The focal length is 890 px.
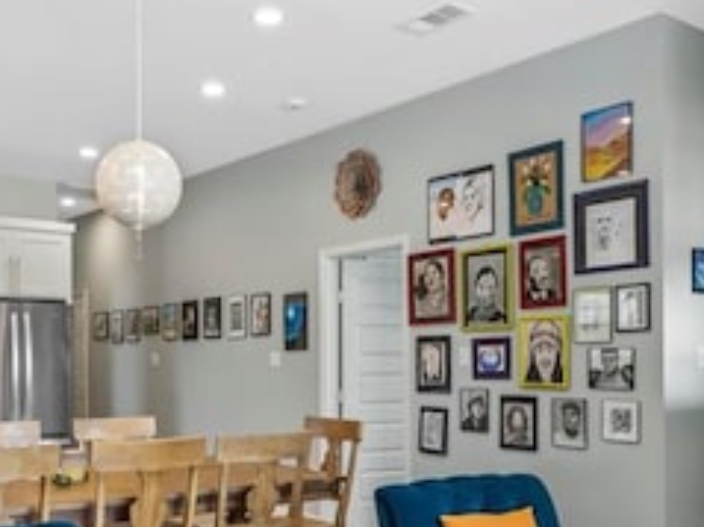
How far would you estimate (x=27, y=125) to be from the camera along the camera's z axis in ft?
20.4

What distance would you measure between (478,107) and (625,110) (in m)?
1.00

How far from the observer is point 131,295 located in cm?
862

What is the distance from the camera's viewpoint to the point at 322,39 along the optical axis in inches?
191

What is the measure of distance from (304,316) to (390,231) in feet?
3.36

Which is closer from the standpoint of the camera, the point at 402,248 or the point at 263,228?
the point at 402,248

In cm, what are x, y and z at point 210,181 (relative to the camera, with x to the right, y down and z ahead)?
(-123, -68, 768)

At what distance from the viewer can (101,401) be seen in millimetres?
9055

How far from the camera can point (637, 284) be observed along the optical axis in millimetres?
4533

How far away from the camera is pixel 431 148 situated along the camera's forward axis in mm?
5729

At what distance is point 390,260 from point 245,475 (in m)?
3.14

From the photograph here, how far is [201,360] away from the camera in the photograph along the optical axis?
754cm

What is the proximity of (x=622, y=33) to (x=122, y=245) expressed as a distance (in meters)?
5.49

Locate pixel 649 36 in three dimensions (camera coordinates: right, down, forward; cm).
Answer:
(145, -109, 465)

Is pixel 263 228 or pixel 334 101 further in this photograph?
pixel 263 228

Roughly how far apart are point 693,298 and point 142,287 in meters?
5.37

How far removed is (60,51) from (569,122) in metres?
2.77

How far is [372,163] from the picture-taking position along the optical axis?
612cm

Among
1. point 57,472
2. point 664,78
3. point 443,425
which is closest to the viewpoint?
point 57,472

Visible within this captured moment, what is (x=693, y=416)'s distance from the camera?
180 inches

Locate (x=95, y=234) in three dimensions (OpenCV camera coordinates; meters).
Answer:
(-2.71, -0.29, 9.24)

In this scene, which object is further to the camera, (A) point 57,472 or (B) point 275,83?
(B) point 275,83

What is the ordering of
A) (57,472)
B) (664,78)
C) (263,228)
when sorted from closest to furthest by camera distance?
(57,472), (664,78), (263,228)
